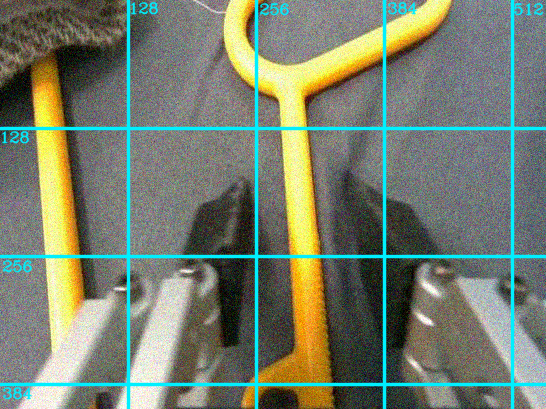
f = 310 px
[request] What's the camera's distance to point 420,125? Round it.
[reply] Looking through the camera, point 420,125 is about 0.15m away.
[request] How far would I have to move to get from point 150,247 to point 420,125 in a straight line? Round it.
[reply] distance from point 150,247 to point 420,125 is roughly 0.13m
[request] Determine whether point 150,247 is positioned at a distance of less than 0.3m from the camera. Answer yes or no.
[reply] Yes.
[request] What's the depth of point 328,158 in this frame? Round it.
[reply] The distance from the camera to point 328,158 is 0.15m.
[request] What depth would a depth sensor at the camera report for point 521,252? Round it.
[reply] The camera sees point 521,252 at a depth of 0.14m.
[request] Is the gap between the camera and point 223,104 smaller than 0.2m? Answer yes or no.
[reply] Yes.
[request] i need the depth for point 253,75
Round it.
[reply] The distance between the lens and point 253,75 is 0.15m.
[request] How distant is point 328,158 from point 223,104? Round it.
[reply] The straight-line distance between point 223,104 and point 328,158 is 0.06m.
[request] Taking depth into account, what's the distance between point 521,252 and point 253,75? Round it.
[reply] The estimated distance from point 253,75 to point 521,252 is 0.13m.
